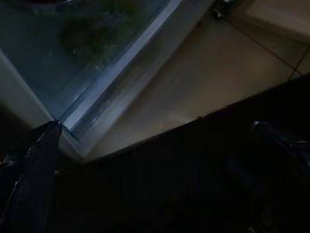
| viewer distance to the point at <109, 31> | 44.9 cm |
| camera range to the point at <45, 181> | 9.3 cm |
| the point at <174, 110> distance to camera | 74.7 cm |
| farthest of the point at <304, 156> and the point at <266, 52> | the point at <266, 52> |
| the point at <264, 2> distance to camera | 69.2 cm |
